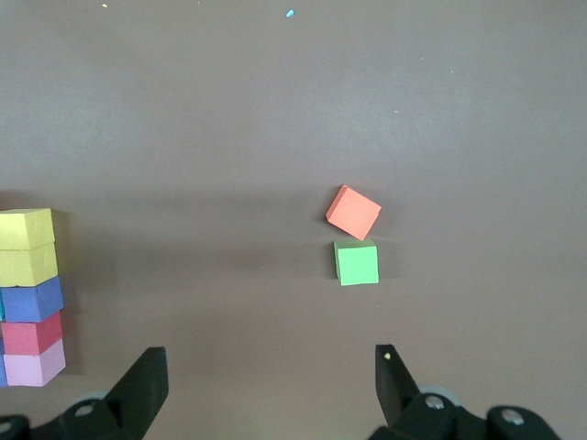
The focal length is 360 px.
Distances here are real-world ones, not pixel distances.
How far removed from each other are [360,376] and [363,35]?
22.67 inches

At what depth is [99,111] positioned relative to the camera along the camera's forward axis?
0.576 m

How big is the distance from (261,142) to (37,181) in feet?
1.295

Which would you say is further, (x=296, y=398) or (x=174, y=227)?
(x=296, y=398)

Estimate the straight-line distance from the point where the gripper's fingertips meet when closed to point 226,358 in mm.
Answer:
535

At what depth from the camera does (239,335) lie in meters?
0.639

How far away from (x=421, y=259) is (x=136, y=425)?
21.49 inches

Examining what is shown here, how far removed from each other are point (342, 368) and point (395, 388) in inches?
22.30

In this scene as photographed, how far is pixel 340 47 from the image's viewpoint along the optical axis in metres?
0.542

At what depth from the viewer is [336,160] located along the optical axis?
57.4cm

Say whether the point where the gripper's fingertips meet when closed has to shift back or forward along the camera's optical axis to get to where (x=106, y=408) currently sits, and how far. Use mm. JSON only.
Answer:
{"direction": "back", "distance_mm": 58}

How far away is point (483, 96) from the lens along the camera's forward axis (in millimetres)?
545

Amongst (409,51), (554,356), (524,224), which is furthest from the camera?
(554,356)

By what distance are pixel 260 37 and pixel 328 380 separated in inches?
23.52

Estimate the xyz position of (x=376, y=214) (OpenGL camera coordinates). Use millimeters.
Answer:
(120, 10, -527)

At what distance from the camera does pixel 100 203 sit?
0.605m

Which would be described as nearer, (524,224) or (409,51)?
(409,51)

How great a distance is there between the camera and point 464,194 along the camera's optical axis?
22.62 inches

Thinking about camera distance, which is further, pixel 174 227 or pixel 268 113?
pixel 174 227

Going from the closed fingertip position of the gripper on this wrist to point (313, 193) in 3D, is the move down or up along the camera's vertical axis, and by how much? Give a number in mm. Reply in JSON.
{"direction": "up", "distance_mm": 105}

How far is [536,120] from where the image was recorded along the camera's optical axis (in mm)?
548

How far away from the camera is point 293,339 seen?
636mm

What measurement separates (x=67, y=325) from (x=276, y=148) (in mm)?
508

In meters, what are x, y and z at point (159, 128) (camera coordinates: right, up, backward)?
(-0.223, 0.151, -0.577)

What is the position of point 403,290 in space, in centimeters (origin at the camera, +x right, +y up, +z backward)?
(18.5, -11.8, -60.9)

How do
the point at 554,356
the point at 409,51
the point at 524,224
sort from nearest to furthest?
the point at 409,51
the point at 524,224
the point at 554,356

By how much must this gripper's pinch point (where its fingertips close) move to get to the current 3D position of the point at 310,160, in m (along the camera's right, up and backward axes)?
(0.035, 0.158, -0.412)
